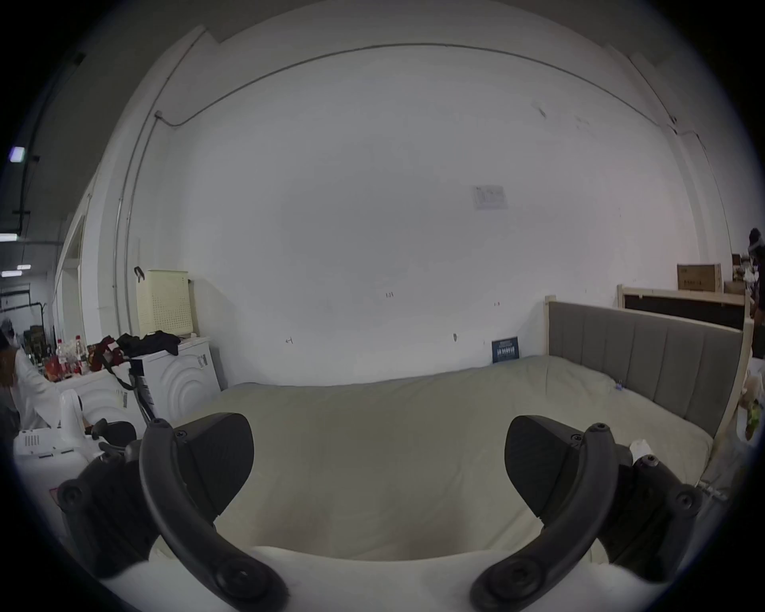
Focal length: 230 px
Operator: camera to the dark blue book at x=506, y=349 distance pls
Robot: 121.5 cm
